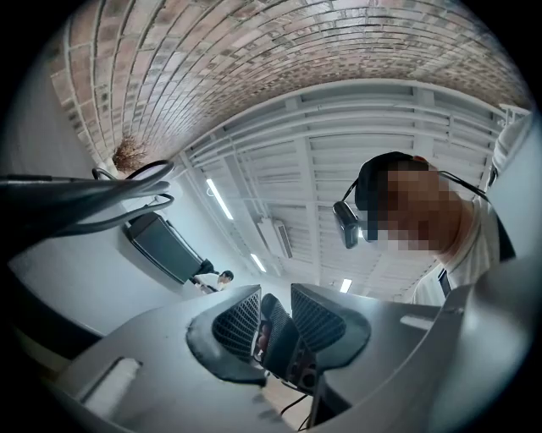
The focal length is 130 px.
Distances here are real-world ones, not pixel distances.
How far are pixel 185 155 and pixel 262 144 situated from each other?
2.280m

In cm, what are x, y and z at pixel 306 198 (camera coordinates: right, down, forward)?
(57.2, -32.0, 207.6)

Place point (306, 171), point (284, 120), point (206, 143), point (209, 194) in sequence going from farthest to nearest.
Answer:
point (209, 194) > point (206, 143) > point (306, 171) > point (284, 120)

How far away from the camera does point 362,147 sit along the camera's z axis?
1315 mm

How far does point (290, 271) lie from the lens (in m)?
4.364

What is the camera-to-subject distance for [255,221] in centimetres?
319.9

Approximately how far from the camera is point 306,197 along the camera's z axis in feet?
6.763

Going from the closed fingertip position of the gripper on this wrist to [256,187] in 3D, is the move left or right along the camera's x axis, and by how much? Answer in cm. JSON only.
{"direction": "left", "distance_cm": 33.7}

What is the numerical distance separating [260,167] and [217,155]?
870mm

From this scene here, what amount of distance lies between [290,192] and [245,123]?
1.470 meters

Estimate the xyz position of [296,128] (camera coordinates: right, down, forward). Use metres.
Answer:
(0.306, -1.090, 1.371)

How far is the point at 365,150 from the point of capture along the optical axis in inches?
52.12

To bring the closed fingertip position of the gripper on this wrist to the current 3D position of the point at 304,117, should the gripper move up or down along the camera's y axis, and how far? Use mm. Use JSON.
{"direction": "up", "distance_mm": 1130}

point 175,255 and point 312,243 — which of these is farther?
point 312,243

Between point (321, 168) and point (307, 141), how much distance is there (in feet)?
1.486

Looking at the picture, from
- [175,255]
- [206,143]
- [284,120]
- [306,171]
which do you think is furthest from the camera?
[206,143]

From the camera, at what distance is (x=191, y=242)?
348.2 cm

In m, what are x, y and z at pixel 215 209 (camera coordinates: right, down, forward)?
(-1.608, -0.232, 3.468)

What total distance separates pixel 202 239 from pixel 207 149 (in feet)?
8.888

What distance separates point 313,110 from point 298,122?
0.210 meters

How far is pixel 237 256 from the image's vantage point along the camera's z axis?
470.8cm

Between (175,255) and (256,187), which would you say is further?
(256,187)

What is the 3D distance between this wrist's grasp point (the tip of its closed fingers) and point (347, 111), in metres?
1.592

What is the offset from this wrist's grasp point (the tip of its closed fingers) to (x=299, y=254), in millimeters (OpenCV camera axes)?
(760, 977, 3341)

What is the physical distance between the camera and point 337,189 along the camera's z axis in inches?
73.21

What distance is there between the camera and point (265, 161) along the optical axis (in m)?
2.173

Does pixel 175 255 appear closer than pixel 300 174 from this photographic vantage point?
Yes
